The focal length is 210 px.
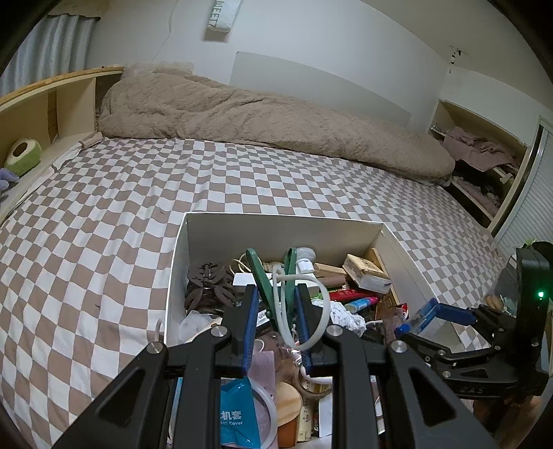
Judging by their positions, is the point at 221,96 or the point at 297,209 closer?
the point at 297,209

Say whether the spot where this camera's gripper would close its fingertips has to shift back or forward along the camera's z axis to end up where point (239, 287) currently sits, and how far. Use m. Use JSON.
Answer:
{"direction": "forward", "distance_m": 0.115}

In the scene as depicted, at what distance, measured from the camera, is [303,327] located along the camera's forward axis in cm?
8.2

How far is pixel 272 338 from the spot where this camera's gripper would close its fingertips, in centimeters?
9.0

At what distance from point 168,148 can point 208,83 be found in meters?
0.397

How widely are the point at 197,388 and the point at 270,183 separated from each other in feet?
1.788

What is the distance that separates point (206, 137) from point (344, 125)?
0.588m

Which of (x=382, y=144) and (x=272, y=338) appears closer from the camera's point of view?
(x=272, y=338)

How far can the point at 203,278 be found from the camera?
22.3 centimetres

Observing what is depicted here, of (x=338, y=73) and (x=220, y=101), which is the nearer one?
(x=220, y=101)

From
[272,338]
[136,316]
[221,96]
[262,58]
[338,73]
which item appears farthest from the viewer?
[338,73]

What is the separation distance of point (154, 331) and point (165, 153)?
56.5cm

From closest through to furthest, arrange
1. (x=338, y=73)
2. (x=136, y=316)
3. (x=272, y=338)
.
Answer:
(x=272, y=338), (x=136, y=316), (x=338, y=73)

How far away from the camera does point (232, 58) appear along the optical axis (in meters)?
0.751

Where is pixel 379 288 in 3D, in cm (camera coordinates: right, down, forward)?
(14.8, 7.3, 26.7)

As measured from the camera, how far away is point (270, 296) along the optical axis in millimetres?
117

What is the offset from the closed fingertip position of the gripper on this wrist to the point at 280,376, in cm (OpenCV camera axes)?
(0.6, 8.7, 2.6)

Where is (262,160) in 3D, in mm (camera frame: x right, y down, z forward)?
(-40, -260, 686)

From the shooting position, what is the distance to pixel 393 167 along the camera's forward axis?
891 millimetres

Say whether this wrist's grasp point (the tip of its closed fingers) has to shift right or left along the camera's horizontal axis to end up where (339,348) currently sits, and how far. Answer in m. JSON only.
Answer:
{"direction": "right", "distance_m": 0.024}

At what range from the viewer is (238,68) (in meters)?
0.795

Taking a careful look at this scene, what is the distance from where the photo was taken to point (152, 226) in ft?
1.167

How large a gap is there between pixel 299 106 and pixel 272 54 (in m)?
0.346

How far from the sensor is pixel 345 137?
31.65 inches

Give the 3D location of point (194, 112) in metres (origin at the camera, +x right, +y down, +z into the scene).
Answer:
(-0.308, -0.482, 0.682)

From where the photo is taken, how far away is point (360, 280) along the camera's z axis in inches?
10.51

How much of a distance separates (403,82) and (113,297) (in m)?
1.644
